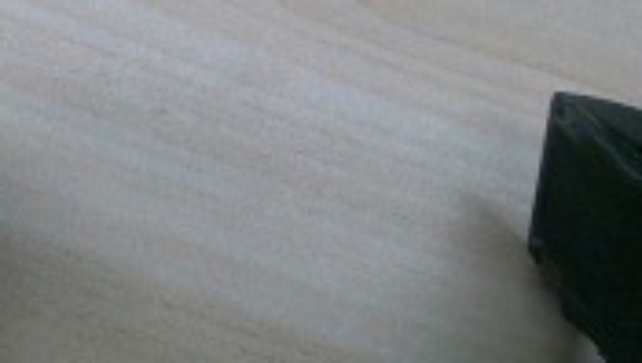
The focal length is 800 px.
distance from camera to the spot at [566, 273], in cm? Approximately 9.7 centimeters.
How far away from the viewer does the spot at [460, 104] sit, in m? About 0.119 meters.
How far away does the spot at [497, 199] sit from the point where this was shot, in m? Roughly 0.114 meters from the viewpoint.
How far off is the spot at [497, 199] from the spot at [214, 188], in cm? Roughly 3.8 centimeters.
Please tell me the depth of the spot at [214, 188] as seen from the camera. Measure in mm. It's about 108 millimeters away.
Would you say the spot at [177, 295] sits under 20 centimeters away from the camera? yes
